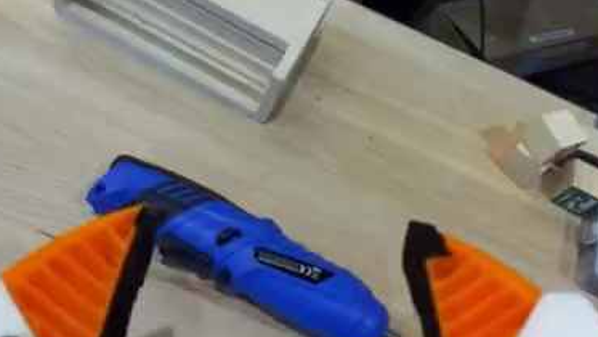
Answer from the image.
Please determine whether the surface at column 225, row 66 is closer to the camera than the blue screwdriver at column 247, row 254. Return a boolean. false
